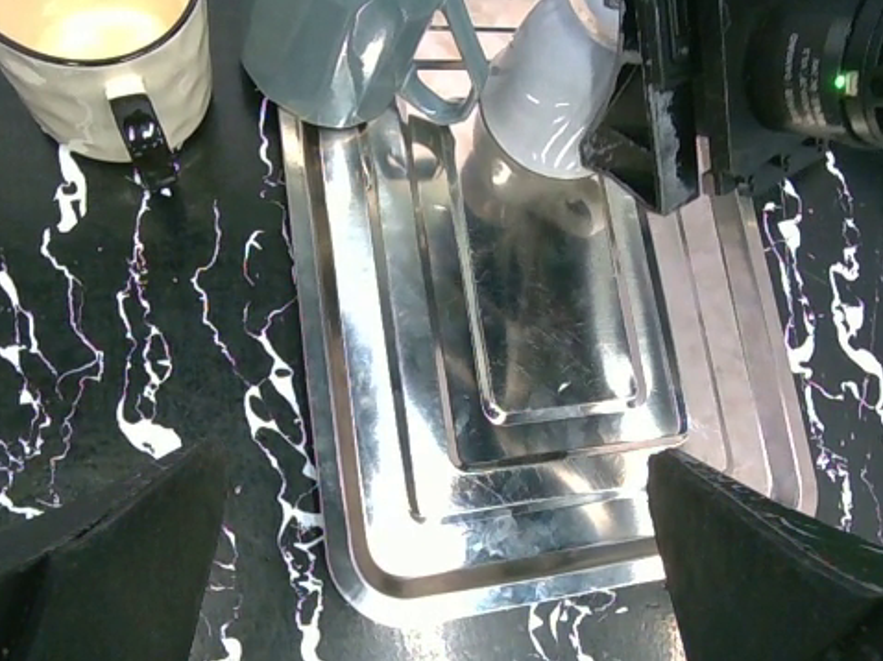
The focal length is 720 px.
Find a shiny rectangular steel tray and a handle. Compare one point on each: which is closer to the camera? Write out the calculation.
Shiny rectangular steel tray: at (507, 320), depth ~ 36.9 cm
Handle: at (137, 120), depth ~ 27.0 cm
Compare the depths: 27.0 < 36.9
Closer to the camera: handle
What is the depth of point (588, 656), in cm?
34.4
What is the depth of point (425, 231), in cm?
36.8
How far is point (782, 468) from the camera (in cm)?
38.6
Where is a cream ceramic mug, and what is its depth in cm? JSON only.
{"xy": [87, 13], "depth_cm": 33.3}
